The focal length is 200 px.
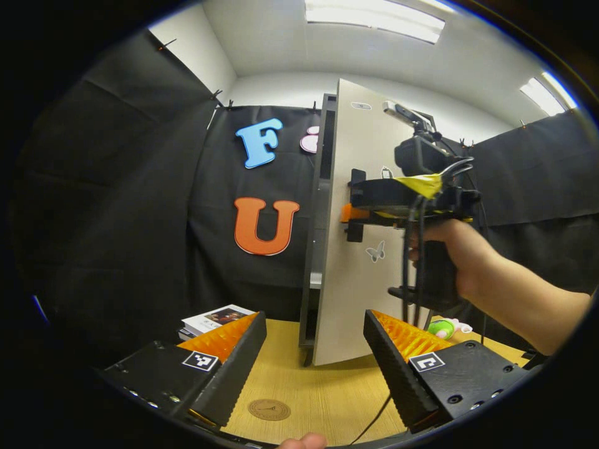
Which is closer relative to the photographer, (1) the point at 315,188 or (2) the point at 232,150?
(1) the point at 315,188

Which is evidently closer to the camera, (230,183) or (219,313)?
(219,313)

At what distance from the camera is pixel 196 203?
2.952 feet

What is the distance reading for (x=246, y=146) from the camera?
99.5 centimetres

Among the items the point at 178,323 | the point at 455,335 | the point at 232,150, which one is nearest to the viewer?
the point at 455,335

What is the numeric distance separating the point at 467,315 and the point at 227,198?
1.627 m

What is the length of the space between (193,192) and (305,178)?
58.2 cm

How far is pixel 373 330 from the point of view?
0.118 m

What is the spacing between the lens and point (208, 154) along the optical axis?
0.940m

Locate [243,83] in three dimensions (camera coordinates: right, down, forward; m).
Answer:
(-0.499, -1.291, 1.187)

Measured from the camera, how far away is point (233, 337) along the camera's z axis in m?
0.105

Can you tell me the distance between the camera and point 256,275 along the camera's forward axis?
0.865 m

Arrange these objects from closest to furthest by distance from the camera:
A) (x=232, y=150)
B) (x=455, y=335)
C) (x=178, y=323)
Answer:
(x=455, y=335) → (x=178, y=323) → (x=232, y=150)

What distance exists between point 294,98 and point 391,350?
1.513 metres

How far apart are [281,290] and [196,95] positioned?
4.094 ft

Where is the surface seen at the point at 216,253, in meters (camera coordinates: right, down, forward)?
(-0.399, 0.154, 0.884)

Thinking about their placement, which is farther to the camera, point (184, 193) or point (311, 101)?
point (311, 101)

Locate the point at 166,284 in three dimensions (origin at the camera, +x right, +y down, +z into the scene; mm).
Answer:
(-624, 304, 735)

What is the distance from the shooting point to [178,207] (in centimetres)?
81.7

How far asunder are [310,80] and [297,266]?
1.541 metres

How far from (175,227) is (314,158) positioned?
0.806 metres

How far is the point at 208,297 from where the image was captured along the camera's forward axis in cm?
87.8

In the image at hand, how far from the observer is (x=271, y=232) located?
0.900m
